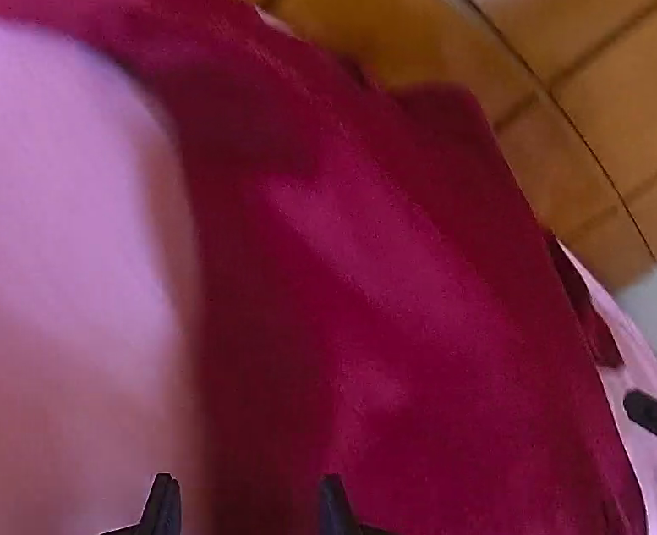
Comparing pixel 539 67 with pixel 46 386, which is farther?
pixel 539 67

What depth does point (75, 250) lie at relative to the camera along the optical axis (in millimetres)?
161

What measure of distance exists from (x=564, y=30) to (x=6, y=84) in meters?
0.71

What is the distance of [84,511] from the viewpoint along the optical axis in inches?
4.47

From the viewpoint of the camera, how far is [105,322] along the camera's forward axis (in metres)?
0.15

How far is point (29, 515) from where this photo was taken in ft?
0.34

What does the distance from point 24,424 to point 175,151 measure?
14.6 cm

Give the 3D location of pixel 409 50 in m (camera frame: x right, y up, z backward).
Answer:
(0.114, 0.291, -0.651)

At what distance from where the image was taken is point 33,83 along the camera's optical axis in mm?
193

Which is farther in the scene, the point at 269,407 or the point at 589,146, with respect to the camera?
the point at 589,146

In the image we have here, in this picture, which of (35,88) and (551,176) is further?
(551,176)

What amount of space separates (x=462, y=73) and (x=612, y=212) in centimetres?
47.9

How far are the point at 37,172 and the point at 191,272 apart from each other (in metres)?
0.07

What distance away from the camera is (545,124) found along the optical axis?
30.26 inches

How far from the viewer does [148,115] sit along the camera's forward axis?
0.762ft

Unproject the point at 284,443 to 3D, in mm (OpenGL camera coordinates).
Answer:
(-14, -58, -164)

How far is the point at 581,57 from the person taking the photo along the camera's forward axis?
675 mm

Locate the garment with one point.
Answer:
[379,322]
